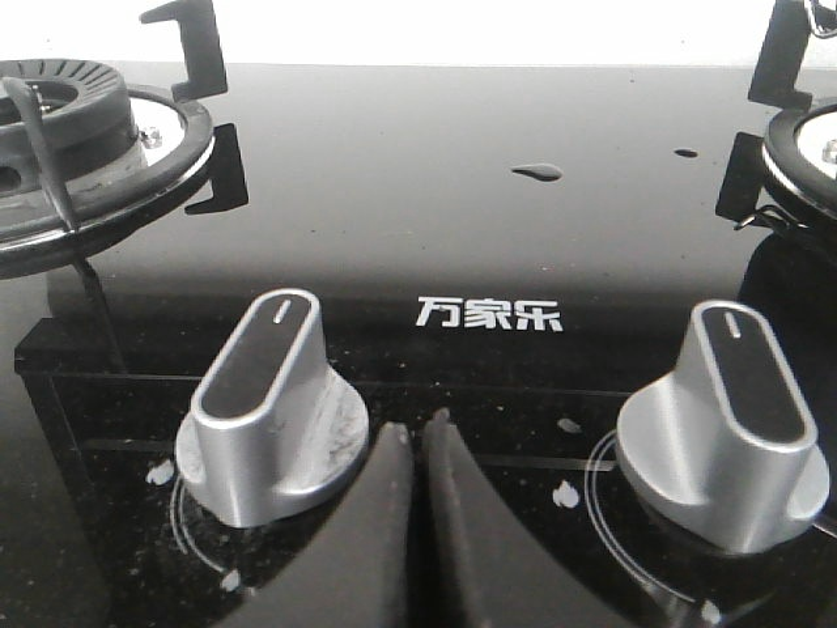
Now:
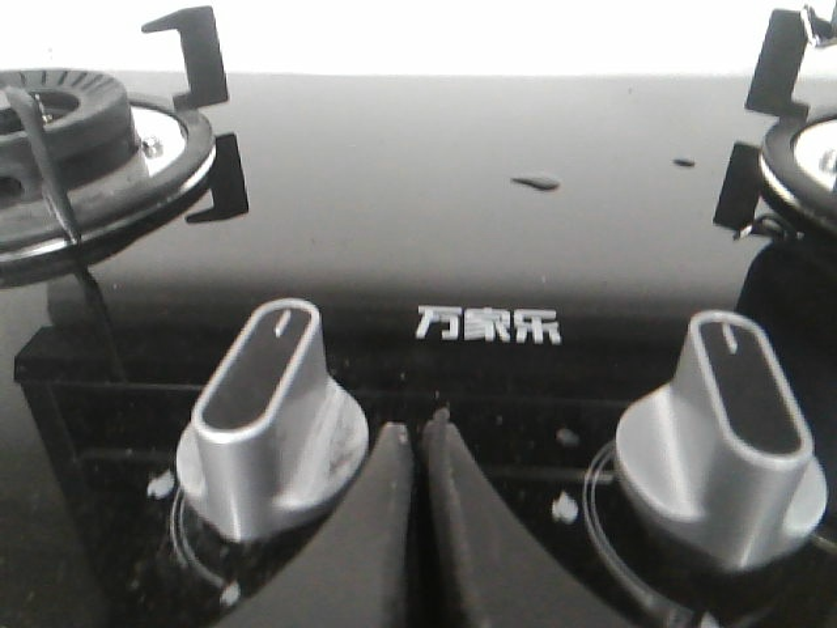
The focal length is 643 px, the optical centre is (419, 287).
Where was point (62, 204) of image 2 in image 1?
[60, 194]
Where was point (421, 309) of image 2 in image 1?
[422, 299]
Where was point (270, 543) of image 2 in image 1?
[270, 530]
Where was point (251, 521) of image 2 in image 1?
[251, 508]
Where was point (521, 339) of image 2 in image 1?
[522, 329]
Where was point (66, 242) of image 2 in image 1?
[64, 232]
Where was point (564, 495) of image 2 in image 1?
[565, 483]
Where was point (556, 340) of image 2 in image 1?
[557, 330]
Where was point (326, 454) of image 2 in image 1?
[326, 442]
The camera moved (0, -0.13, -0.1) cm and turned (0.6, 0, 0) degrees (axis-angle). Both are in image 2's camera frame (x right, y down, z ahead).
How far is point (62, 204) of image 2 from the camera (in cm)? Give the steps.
Same point in image 1: (60, 194)
Lens distortion: small
Without the rotation = (60, 194) rotated by (-0.6, 0, 0) degrees = (61, 201)
Parallax in y = 201 − 204 = -3 px, too small to triangulate
Depth ≈ 24.6 cm
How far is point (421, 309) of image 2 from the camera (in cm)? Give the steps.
Same point in image 1: (422, 299)
Lens distortion: small
Without the rotation = (422, 299) rotated by (-0.6, 0, 0) degrees = (422, 306)
Parallax in y = 306 − 309 = -3 px, too small to triangulate
Depth ≈ 22.0 cm
